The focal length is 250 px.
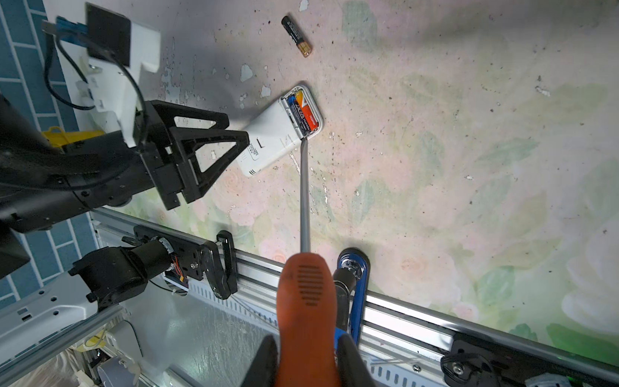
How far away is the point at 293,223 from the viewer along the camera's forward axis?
35.3cm

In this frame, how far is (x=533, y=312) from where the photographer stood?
0.813ft

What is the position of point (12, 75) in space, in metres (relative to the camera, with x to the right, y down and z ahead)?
(-0.591, -0.220, 0.500)

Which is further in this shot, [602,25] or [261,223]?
[261,223]

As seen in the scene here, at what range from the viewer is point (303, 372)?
0.069m

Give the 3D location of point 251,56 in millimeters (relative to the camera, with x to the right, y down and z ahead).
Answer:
(-71, -157, 315)

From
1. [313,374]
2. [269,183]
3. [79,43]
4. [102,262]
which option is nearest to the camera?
[313,374]

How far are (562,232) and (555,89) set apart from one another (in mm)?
113

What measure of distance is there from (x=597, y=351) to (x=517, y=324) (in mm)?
61

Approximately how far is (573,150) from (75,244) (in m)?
0.913

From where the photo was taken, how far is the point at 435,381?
1.021 ft

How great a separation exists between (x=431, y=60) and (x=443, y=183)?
0.353 ft

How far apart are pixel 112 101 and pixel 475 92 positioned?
0.986 feet

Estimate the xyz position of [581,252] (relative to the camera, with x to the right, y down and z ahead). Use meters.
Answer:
(0.235, 0.048, 0.221)

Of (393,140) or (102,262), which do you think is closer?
(393,140)

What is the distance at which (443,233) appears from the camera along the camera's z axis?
0.267 metres

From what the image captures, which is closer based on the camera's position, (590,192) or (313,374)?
(313,374)

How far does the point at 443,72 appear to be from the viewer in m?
0.233

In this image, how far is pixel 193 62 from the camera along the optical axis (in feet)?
1.176

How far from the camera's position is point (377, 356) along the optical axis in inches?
13.43

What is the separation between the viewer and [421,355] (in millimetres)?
314

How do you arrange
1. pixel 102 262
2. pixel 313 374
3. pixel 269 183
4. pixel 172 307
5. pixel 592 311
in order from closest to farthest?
pixel 313 374 < pixel 592 311 < pixel 269 183 < pixel 102 262 < pixel 172 307

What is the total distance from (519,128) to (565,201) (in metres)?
0.070
